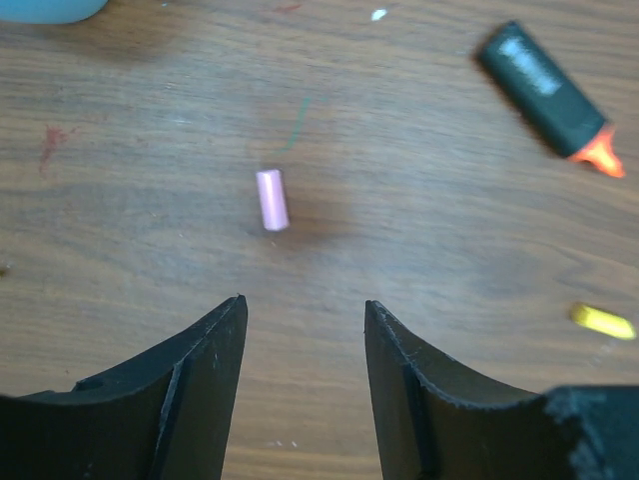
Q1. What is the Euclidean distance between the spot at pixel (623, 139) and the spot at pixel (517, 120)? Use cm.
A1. approx. 6.2 centimeters

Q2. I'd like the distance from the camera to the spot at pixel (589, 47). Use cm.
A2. approx. 19.7 centimeters

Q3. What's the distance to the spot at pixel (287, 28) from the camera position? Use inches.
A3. approx. 7.4 inches

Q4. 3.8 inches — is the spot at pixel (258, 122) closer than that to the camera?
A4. no

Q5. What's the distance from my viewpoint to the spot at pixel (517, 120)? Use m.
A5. approx. 0.205 meters

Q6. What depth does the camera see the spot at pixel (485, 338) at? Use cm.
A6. approx. 23.8 centimeters

